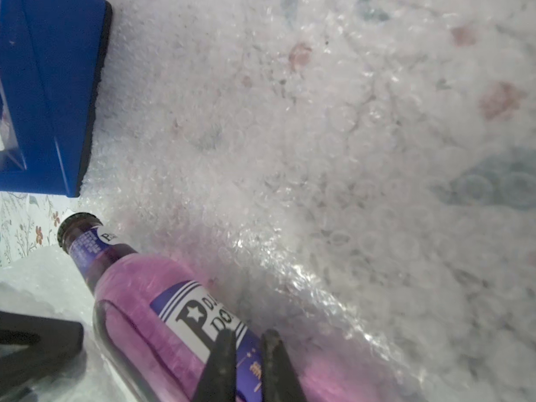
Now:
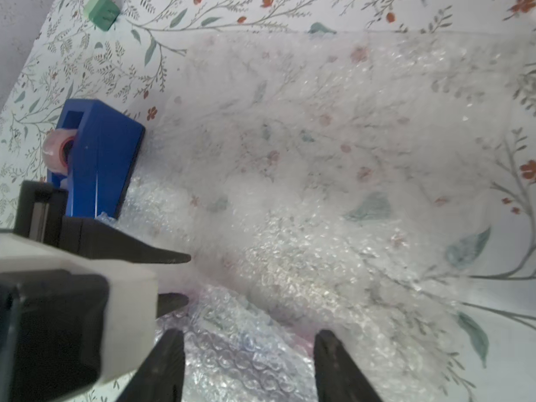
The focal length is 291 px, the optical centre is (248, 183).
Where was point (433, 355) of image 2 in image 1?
out of view
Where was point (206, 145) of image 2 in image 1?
[190, 33]
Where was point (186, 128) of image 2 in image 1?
[162, 3]
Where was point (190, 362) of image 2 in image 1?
hidden
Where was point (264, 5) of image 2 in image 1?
out of view
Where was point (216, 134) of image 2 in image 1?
[204, 12]
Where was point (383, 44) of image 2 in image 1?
out of view
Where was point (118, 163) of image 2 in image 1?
[74, 67]
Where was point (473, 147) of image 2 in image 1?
out of view
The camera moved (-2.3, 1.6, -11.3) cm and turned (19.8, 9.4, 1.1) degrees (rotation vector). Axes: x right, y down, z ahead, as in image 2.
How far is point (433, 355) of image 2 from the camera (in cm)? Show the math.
Same point in image 1: out of view, so can't triangulate
Depth ≈ 17.5 cm
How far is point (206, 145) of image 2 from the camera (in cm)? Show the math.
Same point in image 1: (190, 33)
Lens distortion: small, but non-square pixels can throw off triangulation
Depth ≈ 29.8 cm
